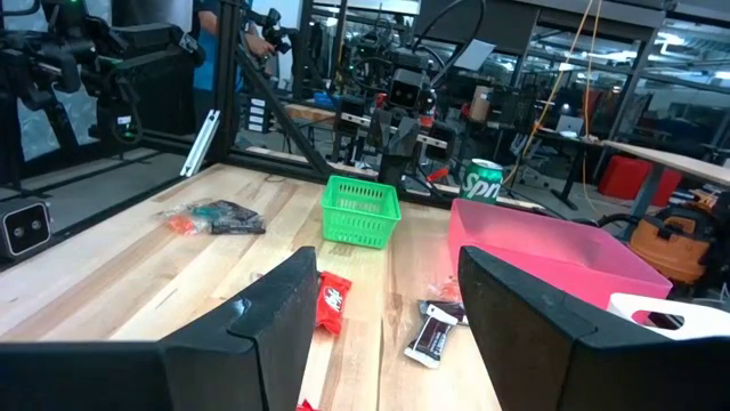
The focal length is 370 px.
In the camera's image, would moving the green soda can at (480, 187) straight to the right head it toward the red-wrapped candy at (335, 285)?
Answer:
No.
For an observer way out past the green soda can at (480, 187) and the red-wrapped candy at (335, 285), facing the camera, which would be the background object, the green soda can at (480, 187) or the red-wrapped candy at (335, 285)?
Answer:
The red-wrapped candy.
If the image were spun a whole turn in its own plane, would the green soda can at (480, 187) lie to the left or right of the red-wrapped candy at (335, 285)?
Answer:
Right.
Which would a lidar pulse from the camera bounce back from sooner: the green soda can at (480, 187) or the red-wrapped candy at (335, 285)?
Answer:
The red-wrapped candy.
